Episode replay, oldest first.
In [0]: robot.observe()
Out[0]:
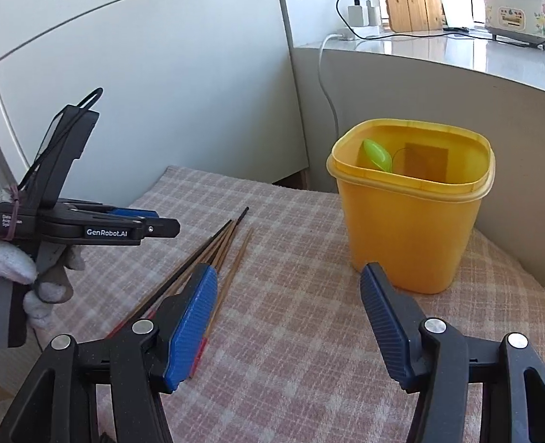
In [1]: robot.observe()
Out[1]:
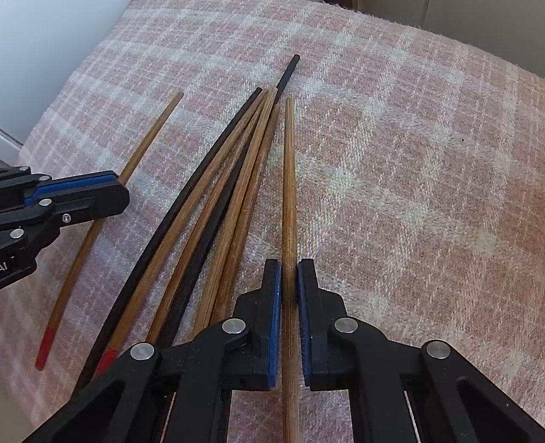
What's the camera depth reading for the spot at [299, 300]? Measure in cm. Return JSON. {"value_cm": 10.6}
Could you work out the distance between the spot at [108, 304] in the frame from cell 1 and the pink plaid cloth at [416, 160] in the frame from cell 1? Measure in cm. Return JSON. {"value_cm": 18.4}
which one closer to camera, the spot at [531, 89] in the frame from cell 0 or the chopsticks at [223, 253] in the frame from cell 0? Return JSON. {"value": "spot at [531, 89] in the frame from cell 0"}
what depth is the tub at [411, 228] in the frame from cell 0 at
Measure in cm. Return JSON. {"value_cm": 21.8}
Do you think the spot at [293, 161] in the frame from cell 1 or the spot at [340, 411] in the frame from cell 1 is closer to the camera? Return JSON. {"value": "spot at [340, 411] in the frame from cell 1"}
